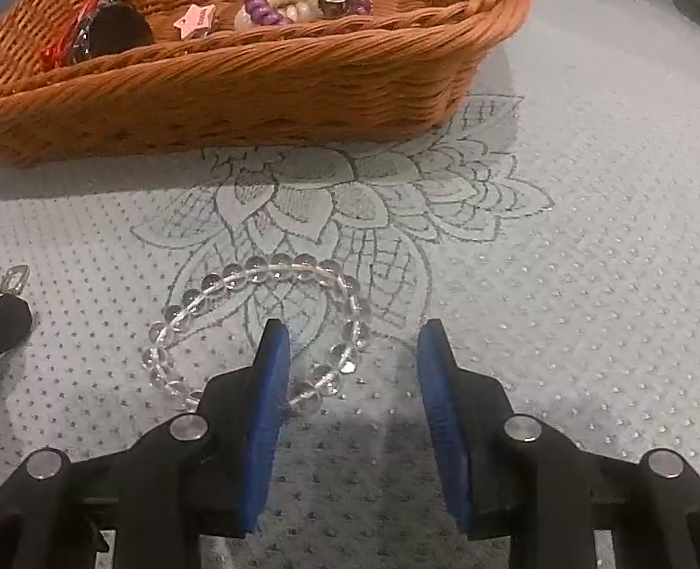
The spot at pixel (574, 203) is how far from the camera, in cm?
Somewhere near 15.4 cm.

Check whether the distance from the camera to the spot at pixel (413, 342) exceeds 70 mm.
Yep.

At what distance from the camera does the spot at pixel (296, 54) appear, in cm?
It's 11.8 cm away.

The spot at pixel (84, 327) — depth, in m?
It's about 0.152 m away.

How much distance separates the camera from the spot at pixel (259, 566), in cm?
10.5 cm, roughly.

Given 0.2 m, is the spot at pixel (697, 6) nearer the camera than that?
Nope.

